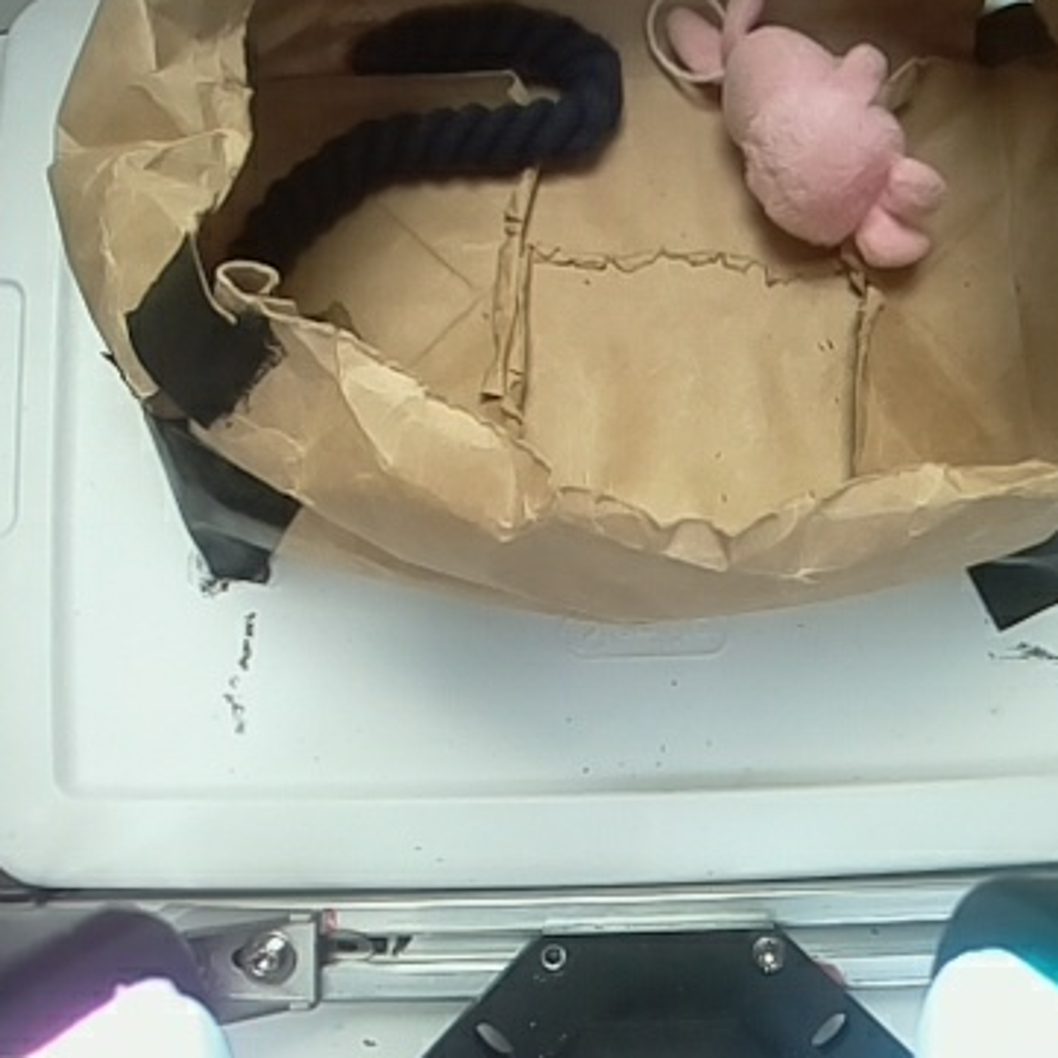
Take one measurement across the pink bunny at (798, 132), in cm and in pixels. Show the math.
Real size: about 4.5 cm
Endpoints: (741, 164), (887, 83)
Size in the image = sqrt((887 - 741)^2 + (164 - 83)^2) = 167 px
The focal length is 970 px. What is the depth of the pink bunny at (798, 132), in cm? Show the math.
Distance = focal length * real size / size in the image = 970 * 4.5 / 167 = 26.1 cm
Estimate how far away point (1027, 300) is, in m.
0.284
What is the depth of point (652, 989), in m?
0.265
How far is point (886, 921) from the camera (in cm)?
27.8
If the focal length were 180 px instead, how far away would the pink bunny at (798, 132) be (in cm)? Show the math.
Distance = focal length * real size / size in the image = 180 * 4.5 / 167 = 4.9 cm
